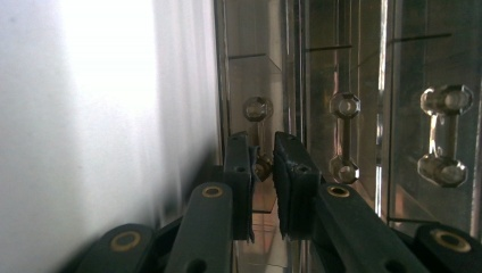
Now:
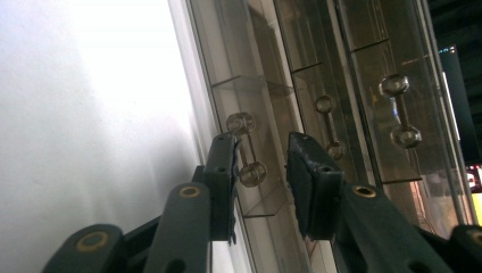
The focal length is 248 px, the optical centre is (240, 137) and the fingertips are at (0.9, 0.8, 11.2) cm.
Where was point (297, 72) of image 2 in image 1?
[312, 51]
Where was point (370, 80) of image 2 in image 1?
[415, 83]
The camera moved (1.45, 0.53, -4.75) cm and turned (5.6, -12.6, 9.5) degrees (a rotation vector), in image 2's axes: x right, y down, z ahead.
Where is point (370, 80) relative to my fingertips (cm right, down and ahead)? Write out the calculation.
Same point in image 1: (415, 83)
Lens distortion: small
With the camera's turn undone = (415, 83) rotated by (-5.6, 12.6, -9.5) degrees = (494, 62)
Shift in x = 494 − 370 = 124 px
Pixels from centre = 494 − 240 = 254 px
Depth = (focal length × move right − pixels from centre × move ahead) / shift = (248 × 1.45 − 254 × (-4.75)) / 124 = (359.6 − (-1206.5)) / 124 = 1566.1 / 124 = 12.6 cm
Right of the camera = (x − centre x) × depth / focal length = (370 − 240) × 12.6 / 248 = 6.6 cm
Down from the camera = (y − centre y) × depth / focal length = (80 − 137) × 12.6 / 248 = -2.9 cm
From the fingertips = (right, down, depth) − fingertips = (6.6, -2.9, 12.6) − (0.9, 0.8, 11.2) = (5.7, -3.7, 1.4) cm
Between the fingers? no
